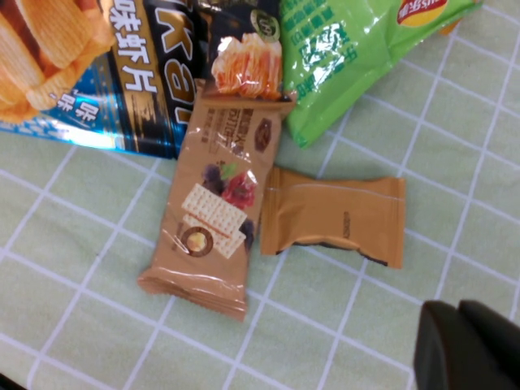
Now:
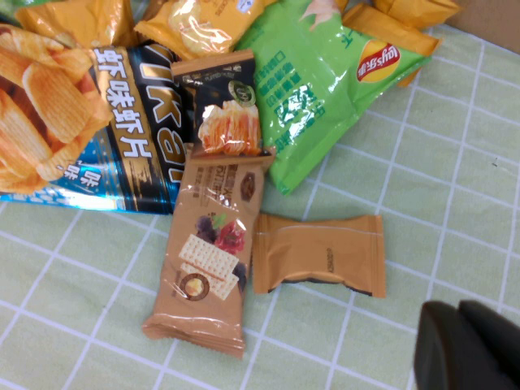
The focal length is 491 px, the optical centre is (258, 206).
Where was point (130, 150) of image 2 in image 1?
[133, 82]
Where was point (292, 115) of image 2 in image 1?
[319, 57]
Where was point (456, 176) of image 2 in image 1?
[487, 141]
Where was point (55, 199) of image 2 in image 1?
[47, 131]
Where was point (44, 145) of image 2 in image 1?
[36, 69]
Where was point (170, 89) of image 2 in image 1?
[182, 14]
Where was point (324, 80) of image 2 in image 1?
[360, 18]
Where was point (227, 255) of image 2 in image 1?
[234, 210]
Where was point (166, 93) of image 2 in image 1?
[177, 18]
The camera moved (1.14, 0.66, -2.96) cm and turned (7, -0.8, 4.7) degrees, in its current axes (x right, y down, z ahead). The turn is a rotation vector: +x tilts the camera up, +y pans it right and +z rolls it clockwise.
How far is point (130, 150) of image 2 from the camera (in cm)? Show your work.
In image 1: (133, 82)
Lens distortion: small
Corrected for the turn = (133, 82) rotated by (-7, 0.8, -4.7) degrees = (136, 154)
Disparity in x = 136 - 130 = 6 px, too small to triangulate
Depth by eye ≈ 31.7 cm
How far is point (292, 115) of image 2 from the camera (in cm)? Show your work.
In image 1: (319, 57)
Lens distortion: small
Corrected for the turn = (319, 57) rotated by (-7, 0.8, -4.7) degrees = (314, 116)
Disparity in x = 314 - 292 = 22 px
Pixels from centre = 314 - 258 = 56 px
Depth = (focal length * move right - pixels from centre * move ahead) / disparity = (491 * 1.14 - 56 * (-2.96)) / 22 = (559.74 - (-165.76)) / 22 = 725.5 / 22 = 33.0 cm
